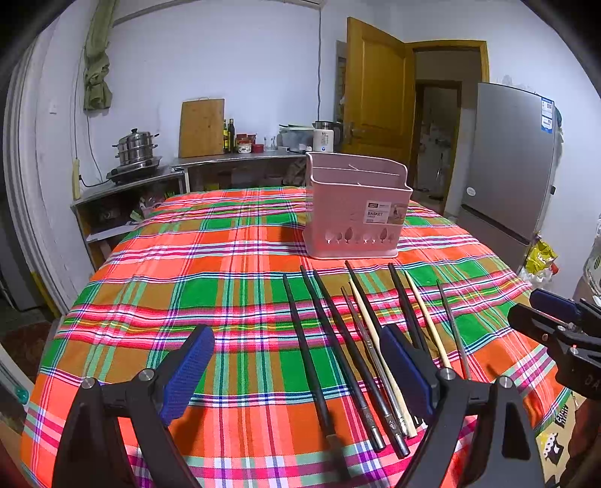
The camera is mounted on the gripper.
> What depth would a depth sensor at the camera report for the bench near (188, 270)?
Options: 19 in | 11 in | 7 in
11 in
> So which is further, the black chopsticks near (338, 352) or the pink basket near (354, 210)?
Options: the black chopsticks | the pink basket
the pink basket
> Please give distance of the pink basket near (354, 210) from the bench near (188, 270).
Options: 19 in | 5 in | 9 in | 2 in
9 in
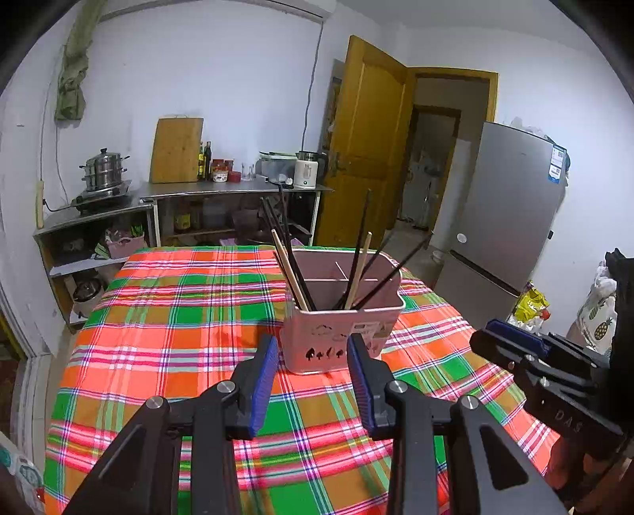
> What depth would a depth sensor at the camera report for the pink holder near (341, 317)?
Options: 6 in | 11 in
11 in
> So which is further, the surface at (420, 198) or the surface at (439, 370)?
Options: the surface at (439, 370) | the surface at (420, 198)
the surface at (420, 198)
> Please give distance of the surface at (353, 237) from the pink holder near (341, 317).
Options: 156 in | 73 in
73 in
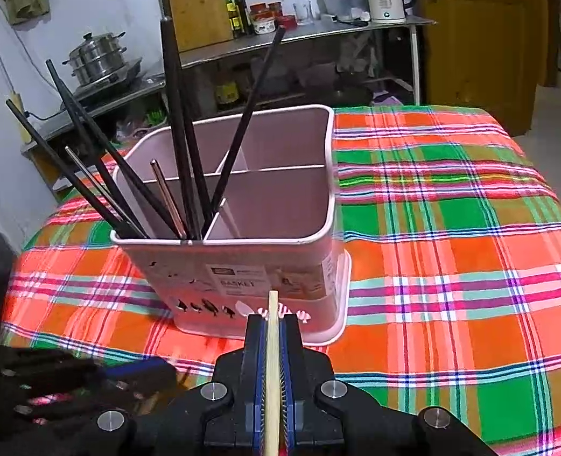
> What depth would a depth sensor at the camera report for the plaid tablecloth near (460, 285)?
Options: 9 in | 3 in | 5 in
9 in
> So which is further, the pink plastic utensil basket near (271, 258) or the cutting board near (193, 5)?
Options: the cutting board | the pink plastic utensil basket
the cutting board
> Please give distance of the pot near (99, 58) from the cutting board near (193, 5).
Options: 20 in | 13 in
20 in
